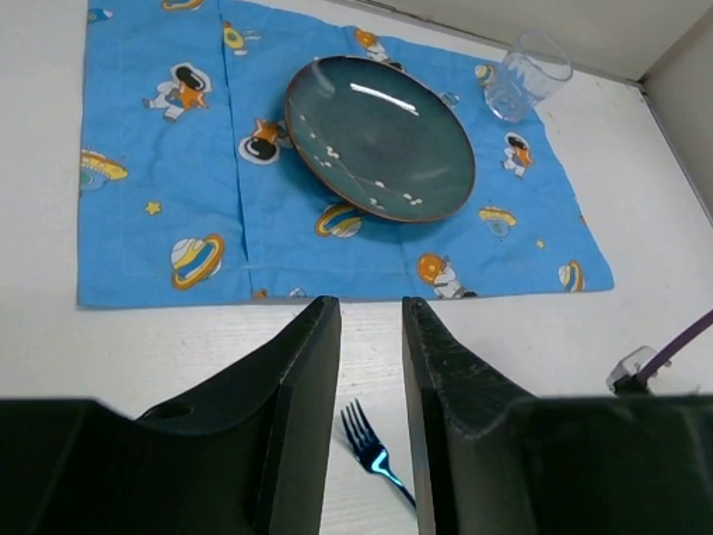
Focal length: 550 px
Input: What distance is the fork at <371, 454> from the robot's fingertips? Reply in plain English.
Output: Something like 30.2 cm.
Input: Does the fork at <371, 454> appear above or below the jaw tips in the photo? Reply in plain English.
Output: In the photo, the fork at <371, 454> is below the jaw tips.
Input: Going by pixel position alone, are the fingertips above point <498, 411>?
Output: Yes.
